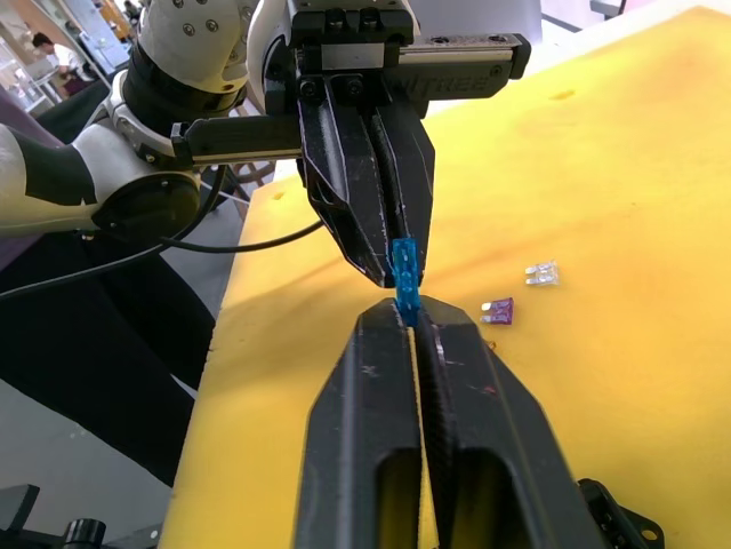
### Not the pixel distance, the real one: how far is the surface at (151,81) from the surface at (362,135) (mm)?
Close to 165 mm.

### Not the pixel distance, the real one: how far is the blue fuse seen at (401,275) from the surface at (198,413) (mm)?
Close to 260 mm.

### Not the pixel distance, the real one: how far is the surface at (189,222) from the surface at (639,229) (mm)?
Close to 285 mm.

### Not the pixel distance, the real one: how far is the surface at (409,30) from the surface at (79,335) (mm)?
Close to 666 mm.

